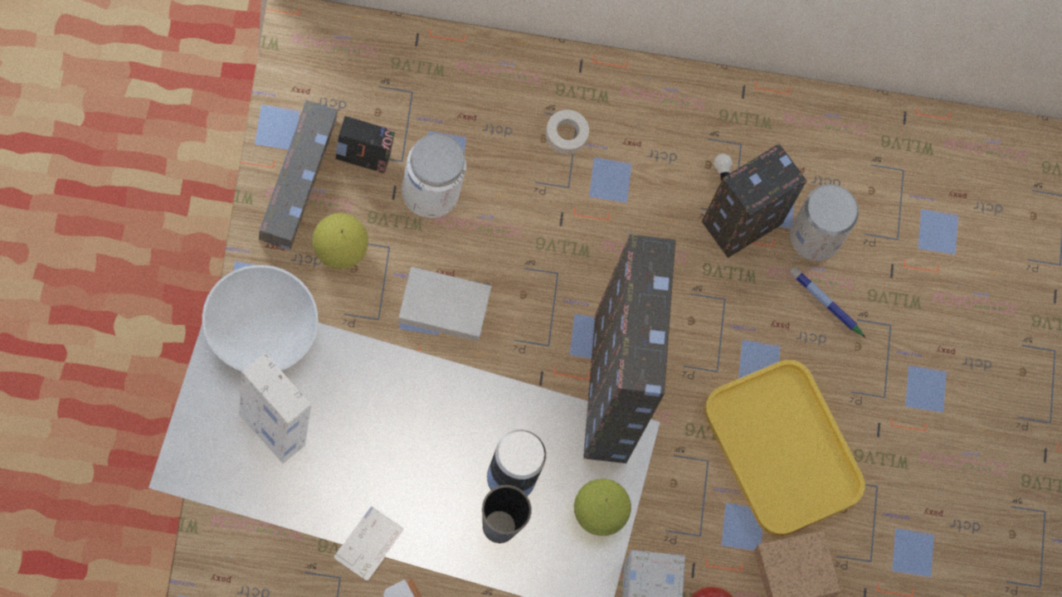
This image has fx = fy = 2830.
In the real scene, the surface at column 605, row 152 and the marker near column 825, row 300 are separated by 0.4 meters, point to point.
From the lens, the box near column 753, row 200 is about 3.7 meters away.
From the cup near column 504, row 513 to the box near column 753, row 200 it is 0.5 meters.
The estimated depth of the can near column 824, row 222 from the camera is 3.8 meters.
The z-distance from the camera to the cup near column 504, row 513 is 3.7 meters.
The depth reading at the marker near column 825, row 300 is 3.9 meters.
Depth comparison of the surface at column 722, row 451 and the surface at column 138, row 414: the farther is the surface at column 138, row 414.
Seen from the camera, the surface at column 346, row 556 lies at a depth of 3.7 meters.
